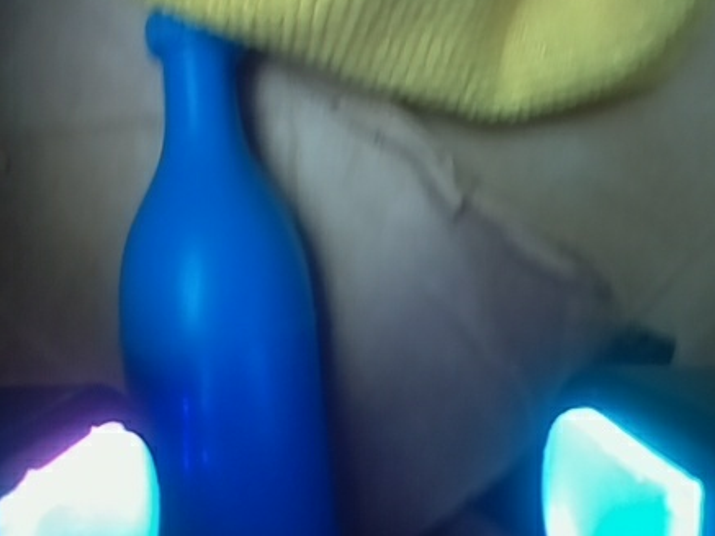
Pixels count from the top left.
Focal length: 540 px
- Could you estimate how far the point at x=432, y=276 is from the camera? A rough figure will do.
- Around 109mm.
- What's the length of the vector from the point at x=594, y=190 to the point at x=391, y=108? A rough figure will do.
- Estimated: 42mm.
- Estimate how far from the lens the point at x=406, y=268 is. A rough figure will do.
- The point at x=406, y=268 sits about 109mm away.
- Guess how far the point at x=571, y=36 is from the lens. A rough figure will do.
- The depth is 96mm.
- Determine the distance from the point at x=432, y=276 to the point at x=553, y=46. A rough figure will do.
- 49mm
